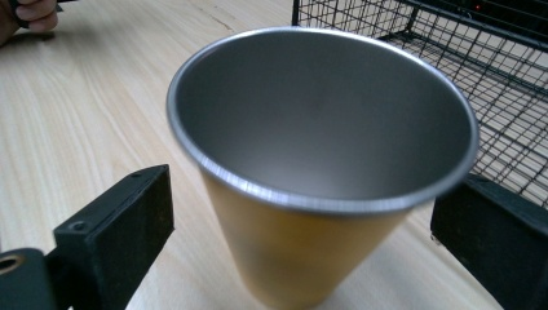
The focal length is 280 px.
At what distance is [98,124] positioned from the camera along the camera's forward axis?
0.231 metres

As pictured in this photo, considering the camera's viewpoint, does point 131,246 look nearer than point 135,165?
Yes

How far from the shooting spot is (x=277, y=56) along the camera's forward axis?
0.114 metres

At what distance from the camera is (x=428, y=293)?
15.3 centimetres

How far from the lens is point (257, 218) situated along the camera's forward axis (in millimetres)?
63

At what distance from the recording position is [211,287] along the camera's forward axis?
14.9cm

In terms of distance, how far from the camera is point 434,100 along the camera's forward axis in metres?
0.092

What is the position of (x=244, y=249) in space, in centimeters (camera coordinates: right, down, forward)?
(-0.9, 3.0, 9.0)

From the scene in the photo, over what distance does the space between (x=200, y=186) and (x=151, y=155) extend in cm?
5.0

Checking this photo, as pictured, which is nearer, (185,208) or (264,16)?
(185,208)

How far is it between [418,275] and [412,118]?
106 millimetres

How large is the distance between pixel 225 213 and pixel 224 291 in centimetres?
9.3

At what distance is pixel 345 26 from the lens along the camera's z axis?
38.9cm

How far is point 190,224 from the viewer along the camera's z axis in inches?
6.83

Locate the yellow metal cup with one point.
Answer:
[309, 194]

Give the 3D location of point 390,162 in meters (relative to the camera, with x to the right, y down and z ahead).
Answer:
(0.047, 0.002, 0.111)

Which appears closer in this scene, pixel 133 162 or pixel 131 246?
pixel 131 246

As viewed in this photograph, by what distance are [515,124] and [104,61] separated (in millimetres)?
412
